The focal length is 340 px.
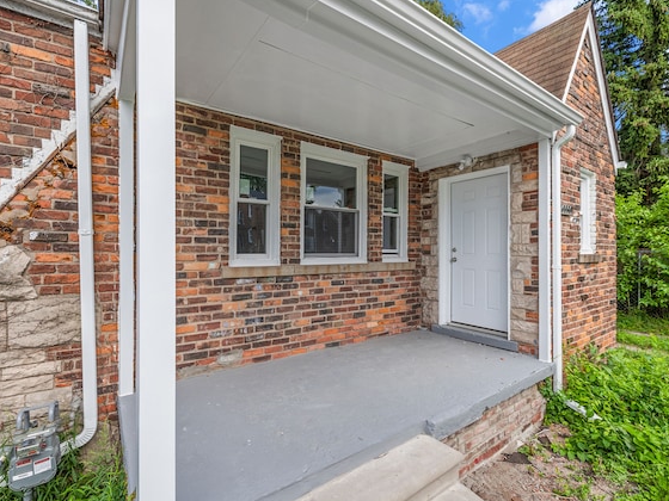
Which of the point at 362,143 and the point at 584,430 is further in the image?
the point at 362,143

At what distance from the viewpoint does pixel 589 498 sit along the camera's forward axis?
2.27 metres

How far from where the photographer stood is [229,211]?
10.7ft

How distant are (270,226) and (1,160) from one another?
6.68ft

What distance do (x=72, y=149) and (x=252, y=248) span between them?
166 centimetres

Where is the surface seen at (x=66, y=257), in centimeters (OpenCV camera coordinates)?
(-181, 4, 231)

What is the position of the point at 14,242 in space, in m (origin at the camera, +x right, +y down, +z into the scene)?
(-2.02, -0.05, 2.16)

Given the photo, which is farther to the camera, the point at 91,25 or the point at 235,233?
the point at 235,233

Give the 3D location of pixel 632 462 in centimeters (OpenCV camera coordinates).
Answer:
(228, 162, 253)

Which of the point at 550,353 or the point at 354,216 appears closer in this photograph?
the point at 550,353

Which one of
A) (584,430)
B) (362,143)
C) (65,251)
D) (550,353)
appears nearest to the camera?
(65,251)

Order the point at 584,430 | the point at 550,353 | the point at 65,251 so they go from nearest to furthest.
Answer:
the point at 65,251 < the point at 584,430 < the point at 550,353

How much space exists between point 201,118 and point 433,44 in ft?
6.89

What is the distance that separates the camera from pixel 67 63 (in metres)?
2.30

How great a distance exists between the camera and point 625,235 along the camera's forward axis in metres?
7.05

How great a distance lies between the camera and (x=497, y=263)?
13.4ft

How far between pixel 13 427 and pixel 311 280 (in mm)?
2503

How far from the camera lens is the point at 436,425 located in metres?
2.22

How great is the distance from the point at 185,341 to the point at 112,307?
72cm

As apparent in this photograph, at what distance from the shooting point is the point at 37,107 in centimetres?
221

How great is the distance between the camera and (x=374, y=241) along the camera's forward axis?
14.1ft

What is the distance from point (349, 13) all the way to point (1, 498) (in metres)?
3.37

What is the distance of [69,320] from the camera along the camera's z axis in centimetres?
231
